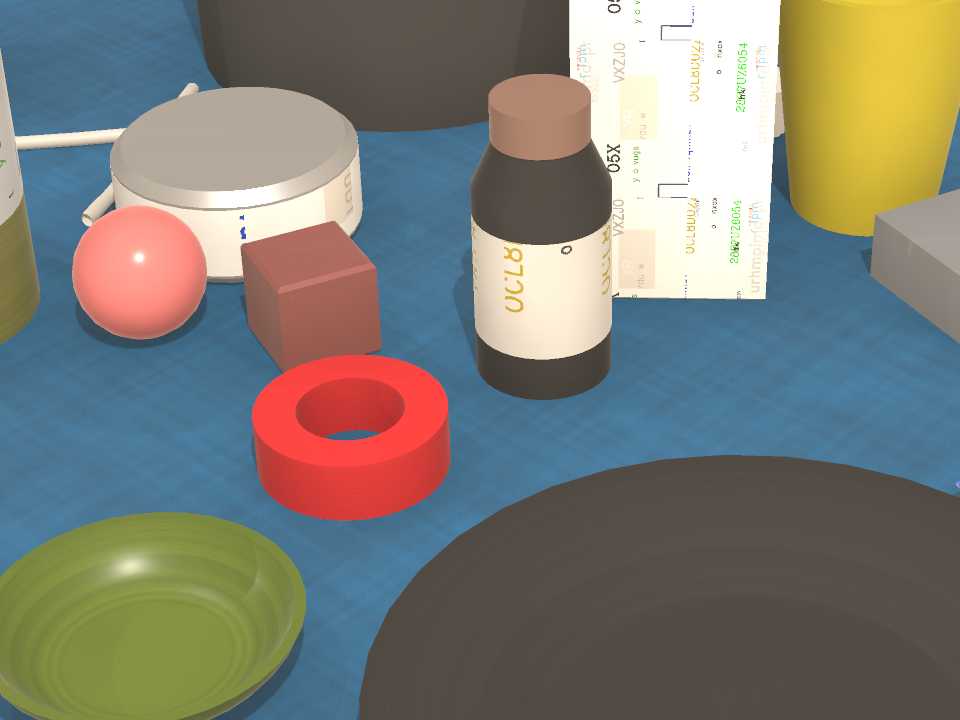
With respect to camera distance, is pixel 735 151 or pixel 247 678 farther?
pixel 735 151

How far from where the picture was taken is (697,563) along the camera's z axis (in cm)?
58.2

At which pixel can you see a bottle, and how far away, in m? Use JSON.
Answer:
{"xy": [542, 242], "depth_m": 0.632}

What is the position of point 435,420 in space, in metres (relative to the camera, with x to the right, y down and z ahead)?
(-0.013, 0.017, 0.622)

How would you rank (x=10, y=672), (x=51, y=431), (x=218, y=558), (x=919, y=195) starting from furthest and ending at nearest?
1. (x=919, y=195)
2. (x=51, y=431)
3. (x=218, y=558)
4. (x=10, y=672)

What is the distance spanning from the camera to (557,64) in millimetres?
827

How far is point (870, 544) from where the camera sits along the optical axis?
580mm

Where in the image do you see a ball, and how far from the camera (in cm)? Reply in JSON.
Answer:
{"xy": [139, 272], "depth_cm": 67.1}

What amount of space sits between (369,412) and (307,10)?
206 millimetres

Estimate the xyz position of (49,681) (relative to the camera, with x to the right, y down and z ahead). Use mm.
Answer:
(-111, 83, 555)

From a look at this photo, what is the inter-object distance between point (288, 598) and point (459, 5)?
0.980 feet

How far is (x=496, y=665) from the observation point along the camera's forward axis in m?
0.548

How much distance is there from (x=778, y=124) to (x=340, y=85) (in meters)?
0.163

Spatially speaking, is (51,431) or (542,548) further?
(51,431)

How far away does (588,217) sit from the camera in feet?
2.077

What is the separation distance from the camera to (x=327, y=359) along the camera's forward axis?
65.1 cm

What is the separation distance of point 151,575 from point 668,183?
0.697 ft

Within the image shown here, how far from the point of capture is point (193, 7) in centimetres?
91.5

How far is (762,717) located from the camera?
53.7cm
